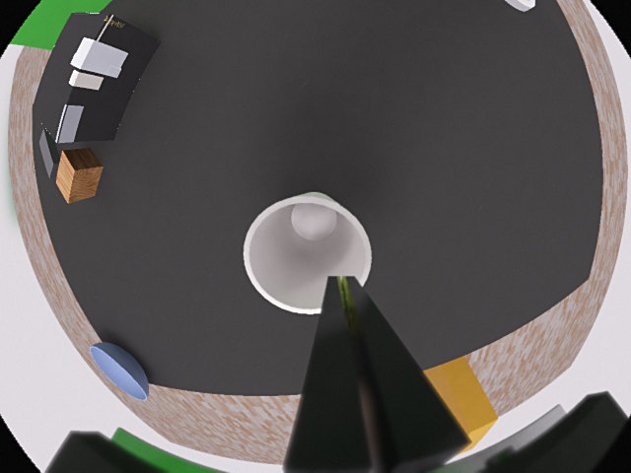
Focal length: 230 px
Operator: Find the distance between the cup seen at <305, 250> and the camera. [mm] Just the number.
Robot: 187
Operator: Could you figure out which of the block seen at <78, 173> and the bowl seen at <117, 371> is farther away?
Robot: bowl
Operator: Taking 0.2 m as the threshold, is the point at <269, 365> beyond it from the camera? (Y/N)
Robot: Y
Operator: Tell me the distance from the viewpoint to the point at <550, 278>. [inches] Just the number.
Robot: 8.6
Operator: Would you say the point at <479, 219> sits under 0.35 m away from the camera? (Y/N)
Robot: Y
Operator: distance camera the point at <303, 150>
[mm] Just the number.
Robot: 186
